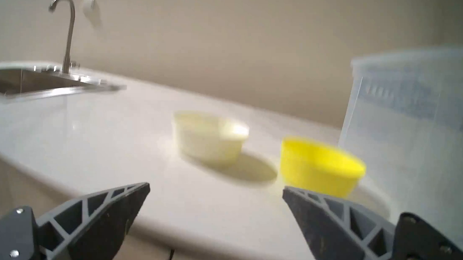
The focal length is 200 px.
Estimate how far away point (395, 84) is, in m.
0.307
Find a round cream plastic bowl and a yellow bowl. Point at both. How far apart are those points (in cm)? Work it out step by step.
Round cream plastic bowl: at (209, 138), depth ≈ 25.7 cm
Yellow bowl: at (312, 166), depth ≈ 23.4 cm
Offset across the image ≈ 12.5 cm
Depth offset = 25.7 - 23.4 = 2.3 cm
Straight-line distance = √(offset across the image² + depth offset²) = √(12.5² + 2.3²) = 12.7 cm
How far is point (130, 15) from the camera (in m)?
1.124
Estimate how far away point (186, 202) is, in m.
0.191
